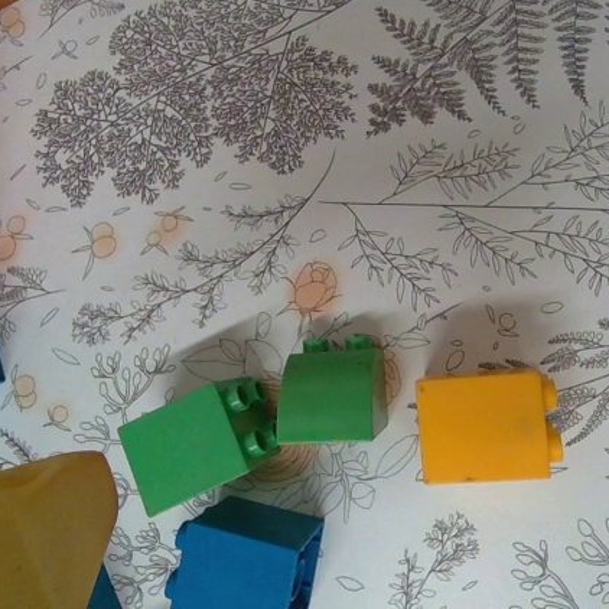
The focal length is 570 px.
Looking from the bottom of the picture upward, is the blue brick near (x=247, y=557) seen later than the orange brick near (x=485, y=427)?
no
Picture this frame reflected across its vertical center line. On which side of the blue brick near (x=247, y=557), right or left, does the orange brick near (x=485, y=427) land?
left
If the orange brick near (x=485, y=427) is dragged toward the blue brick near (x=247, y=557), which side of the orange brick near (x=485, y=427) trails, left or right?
right
